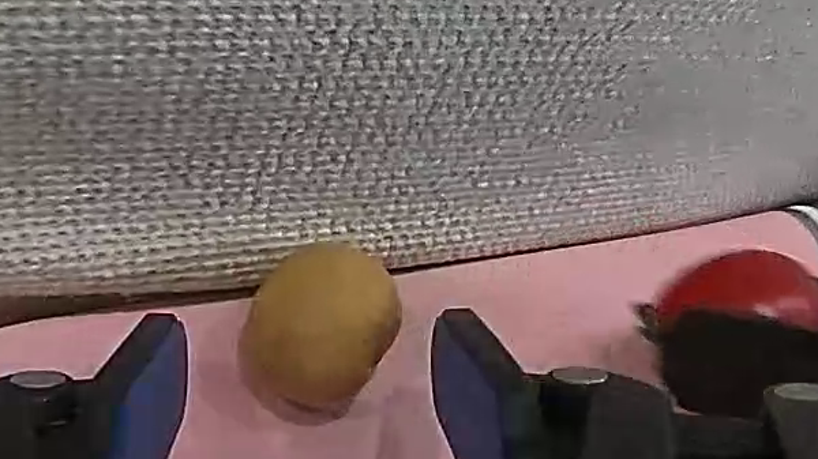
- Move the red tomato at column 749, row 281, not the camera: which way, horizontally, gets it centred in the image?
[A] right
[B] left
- [B]
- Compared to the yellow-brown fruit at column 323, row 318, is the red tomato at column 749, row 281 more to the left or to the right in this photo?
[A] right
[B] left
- [A]
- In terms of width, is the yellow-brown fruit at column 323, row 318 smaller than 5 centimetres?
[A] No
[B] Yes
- [B]
